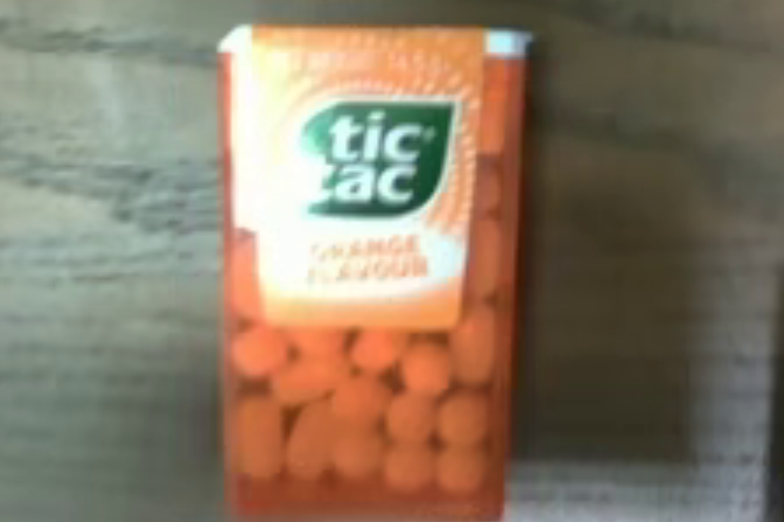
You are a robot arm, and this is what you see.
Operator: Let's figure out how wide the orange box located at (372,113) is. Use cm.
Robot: 3.7 cm
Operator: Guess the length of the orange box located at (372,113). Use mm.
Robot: 64 mm
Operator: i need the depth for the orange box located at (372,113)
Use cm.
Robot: 14.1 cm
